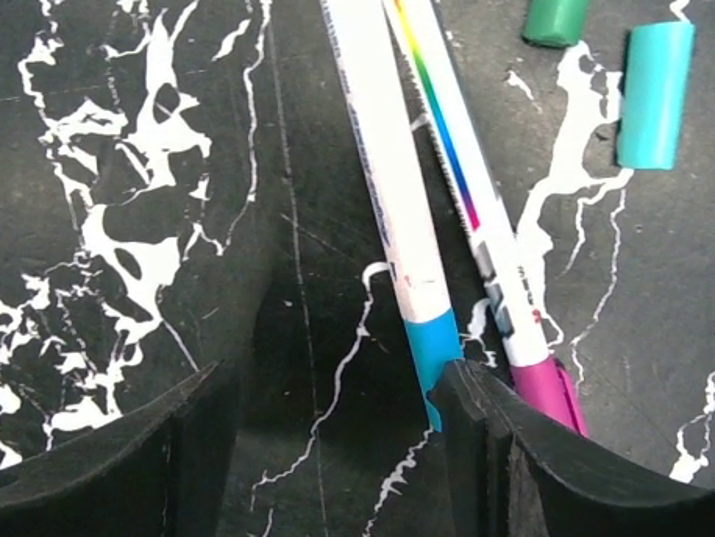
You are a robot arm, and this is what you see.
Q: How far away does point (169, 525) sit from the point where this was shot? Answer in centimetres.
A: 9.1 cm
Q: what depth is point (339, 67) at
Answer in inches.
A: 5.5 in
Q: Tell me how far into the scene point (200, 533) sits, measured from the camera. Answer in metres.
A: 0.110 m
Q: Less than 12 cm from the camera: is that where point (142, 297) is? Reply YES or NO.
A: NO
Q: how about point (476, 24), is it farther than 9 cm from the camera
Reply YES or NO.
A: YES
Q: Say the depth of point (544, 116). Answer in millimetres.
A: 144 mm
